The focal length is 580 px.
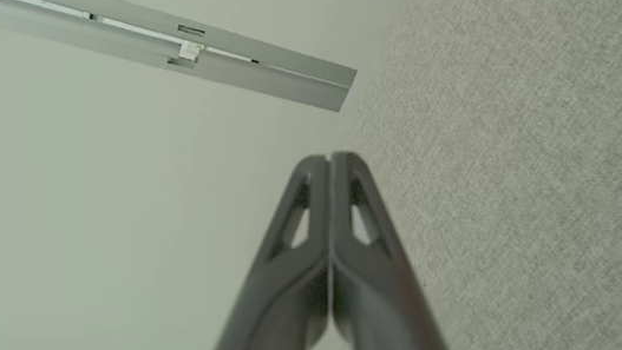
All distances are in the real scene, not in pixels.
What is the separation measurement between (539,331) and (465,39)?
15.0cm

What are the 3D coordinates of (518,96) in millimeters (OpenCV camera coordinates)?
(86, -33, 240)

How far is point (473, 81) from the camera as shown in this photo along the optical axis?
27.6 cm

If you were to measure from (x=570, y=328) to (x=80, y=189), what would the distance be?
0.81m

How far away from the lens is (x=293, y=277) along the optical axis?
0.263 feet

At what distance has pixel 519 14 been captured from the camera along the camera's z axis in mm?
253

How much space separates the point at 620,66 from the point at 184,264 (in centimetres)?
87.3

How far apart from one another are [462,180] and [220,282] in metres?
0.80

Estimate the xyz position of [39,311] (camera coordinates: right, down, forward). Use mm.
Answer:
(-457, 230, 1000)

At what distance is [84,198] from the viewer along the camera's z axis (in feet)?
2.91

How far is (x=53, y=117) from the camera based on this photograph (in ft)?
2.64

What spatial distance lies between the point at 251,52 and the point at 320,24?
0.10m

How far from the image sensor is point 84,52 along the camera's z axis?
75.8 centimetres

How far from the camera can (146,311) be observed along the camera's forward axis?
3.408 feet

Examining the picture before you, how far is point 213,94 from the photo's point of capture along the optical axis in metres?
0.82

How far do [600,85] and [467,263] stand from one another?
0.09 m

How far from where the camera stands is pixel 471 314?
0.24 m

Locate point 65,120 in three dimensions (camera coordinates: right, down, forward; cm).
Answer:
(-34.3, -7.5, 80.9)
